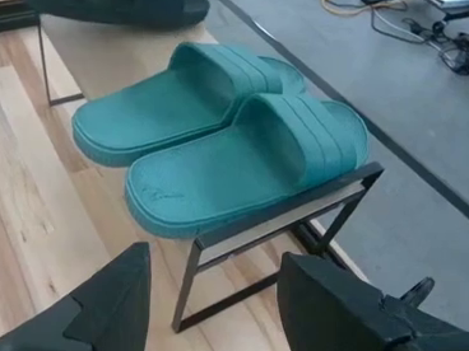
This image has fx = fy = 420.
the teal slide near [177, 106] separation from fingertips: 32.0 cm
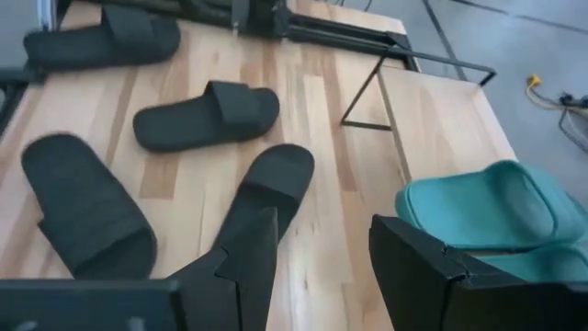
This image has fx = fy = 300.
the wide strap near [233, 95] separation from fingertips: 40.8 cm
